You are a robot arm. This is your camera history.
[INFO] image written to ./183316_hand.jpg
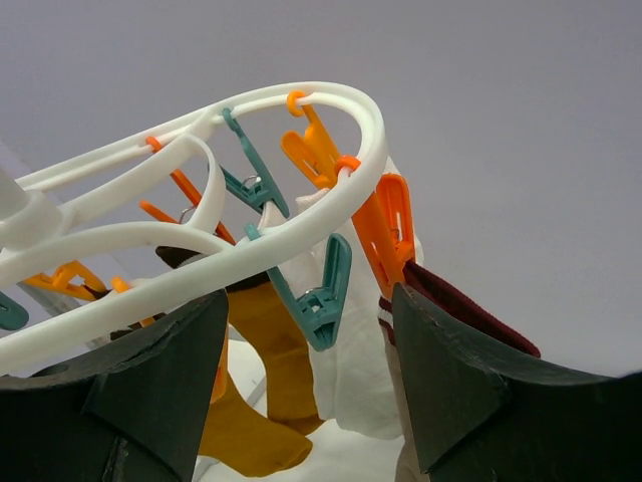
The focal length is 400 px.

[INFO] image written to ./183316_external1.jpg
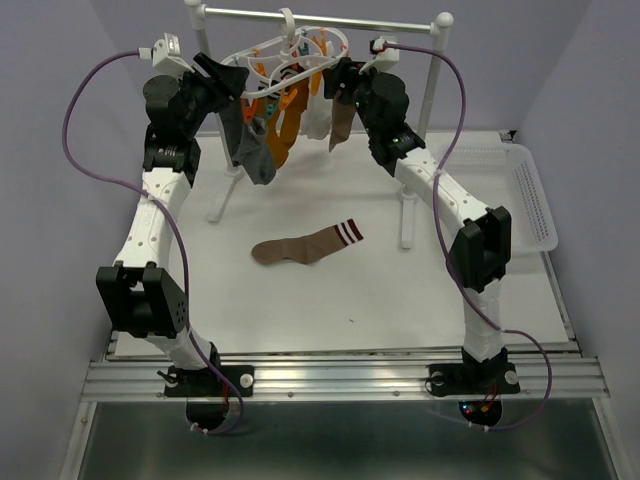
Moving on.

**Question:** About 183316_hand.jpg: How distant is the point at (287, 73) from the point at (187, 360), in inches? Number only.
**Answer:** 11.4

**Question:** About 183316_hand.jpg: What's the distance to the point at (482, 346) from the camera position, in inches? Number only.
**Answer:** 3.4

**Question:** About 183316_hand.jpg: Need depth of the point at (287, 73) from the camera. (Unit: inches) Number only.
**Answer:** 13.1

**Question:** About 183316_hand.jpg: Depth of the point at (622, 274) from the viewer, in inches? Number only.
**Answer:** 13.6

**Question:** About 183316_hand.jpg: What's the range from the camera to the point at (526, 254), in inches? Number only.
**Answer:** 14.7

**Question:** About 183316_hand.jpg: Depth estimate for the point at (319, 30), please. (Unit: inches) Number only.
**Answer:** 11.8

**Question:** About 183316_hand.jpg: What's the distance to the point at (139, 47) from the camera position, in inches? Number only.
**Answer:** 14.8

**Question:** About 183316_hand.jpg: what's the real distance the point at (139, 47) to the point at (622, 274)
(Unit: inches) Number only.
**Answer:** 19.3

